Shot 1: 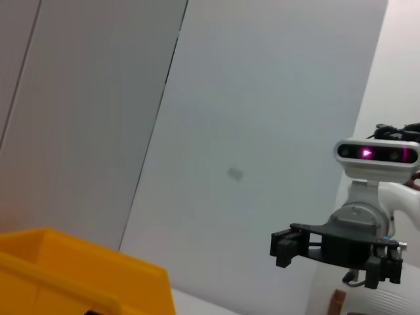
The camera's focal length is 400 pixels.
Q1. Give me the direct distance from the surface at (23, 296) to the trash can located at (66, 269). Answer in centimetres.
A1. 12.8 cm

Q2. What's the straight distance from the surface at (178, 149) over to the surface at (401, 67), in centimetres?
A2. 245.9 cm

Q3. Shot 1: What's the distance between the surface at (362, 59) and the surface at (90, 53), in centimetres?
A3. 52.7 cm

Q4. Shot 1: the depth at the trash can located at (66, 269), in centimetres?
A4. 53.6 cm

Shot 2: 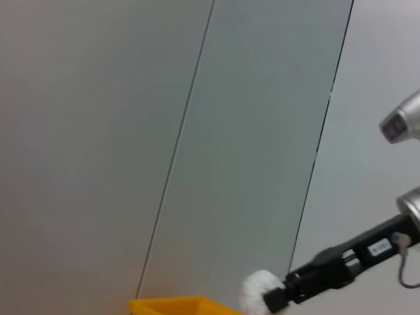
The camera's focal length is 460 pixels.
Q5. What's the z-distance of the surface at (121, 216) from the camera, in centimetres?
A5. 49.3 cm

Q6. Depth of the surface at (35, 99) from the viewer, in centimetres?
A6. 39.3 cm

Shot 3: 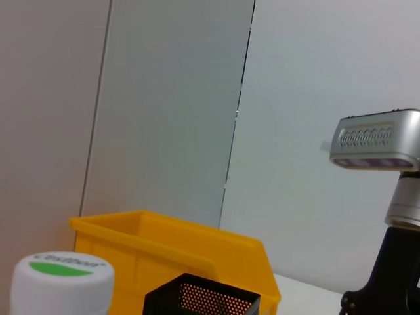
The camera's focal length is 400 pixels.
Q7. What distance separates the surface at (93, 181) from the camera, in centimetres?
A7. 51.5 cm

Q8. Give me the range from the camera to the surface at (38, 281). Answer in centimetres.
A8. 12.0 cm

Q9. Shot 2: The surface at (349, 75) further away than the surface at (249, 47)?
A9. yes

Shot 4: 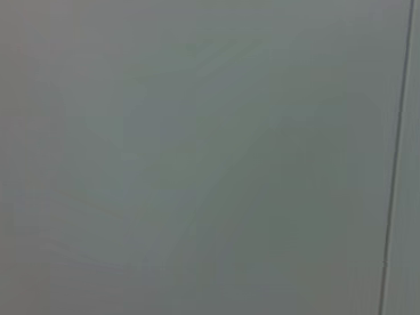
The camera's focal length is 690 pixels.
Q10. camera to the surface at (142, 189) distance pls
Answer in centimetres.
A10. 38.3 cm

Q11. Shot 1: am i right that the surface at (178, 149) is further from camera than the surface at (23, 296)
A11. yes

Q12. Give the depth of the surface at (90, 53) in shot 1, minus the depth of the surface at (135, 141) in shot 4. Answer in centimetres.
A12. 20.8 cm

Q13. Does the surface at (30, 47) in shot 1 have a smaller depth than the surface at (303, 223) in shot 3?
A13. yes

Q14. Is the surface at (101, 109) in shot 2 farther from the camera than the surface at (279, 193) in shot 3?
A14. no

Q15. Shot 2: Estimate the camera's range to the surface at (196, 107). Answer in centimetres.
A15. 57.2 cm

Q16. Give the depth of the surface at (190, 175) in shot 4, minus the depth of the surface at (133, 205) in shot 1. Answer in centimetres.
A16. -46.0 cm

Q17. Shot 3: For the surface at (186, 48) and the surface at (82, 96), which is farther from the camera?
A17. the surface at (186, 48)

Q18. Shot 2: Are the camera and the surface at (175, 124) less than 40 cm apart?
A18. no

